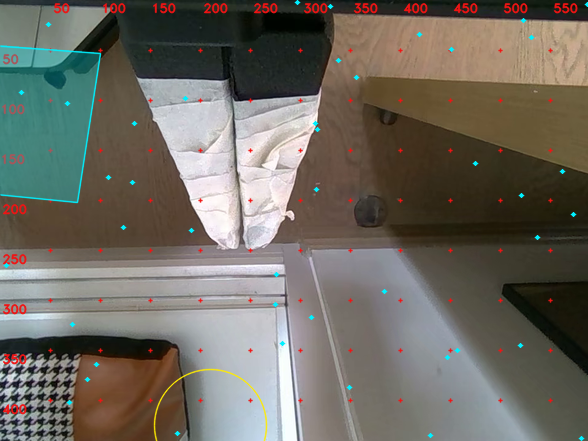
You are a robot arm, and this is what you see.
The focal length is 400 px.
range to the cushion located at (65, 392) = 66.2 cm
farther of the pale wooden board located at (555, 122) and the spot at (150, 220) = the spot at (150, 220)
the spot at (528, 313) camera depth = 51.9 cm
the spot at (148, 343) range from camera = 71.5 cm
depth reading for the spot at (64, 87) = 67.2 cm
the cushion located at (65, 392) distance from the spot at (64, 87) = 51.8 cm
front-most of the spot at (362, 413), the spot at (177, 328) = the spot at (362, 413)
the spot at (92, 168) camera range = 72.4 cm
